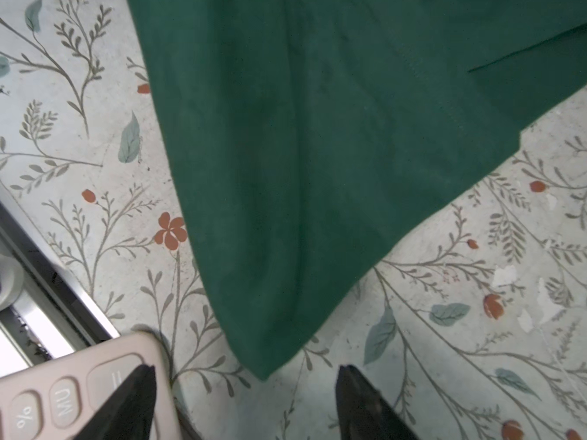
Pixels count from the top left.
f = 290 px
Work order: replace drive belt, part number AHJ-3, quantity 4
**Would you say point (63, 411) sits under 3.3 inches away from the camera? True or false?**
False

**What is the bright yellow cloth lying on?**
The cloth is dark green, not yellow, and it lies on a surface with a floral pattern.

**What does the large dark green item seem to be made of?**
Fabric

**What's the 3D distance the pink calculator at (2, 425) to point (35, 98), in inches?**
~6.3 inches

**Work out how far point (397, 205) is from the camera's viewpoint. Measure in inches.**
~6.7 inches

**Camera distance of the pink calculator at (2, 425), in inches?**
~3.9 inches

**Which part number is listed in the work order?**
AHJ-3

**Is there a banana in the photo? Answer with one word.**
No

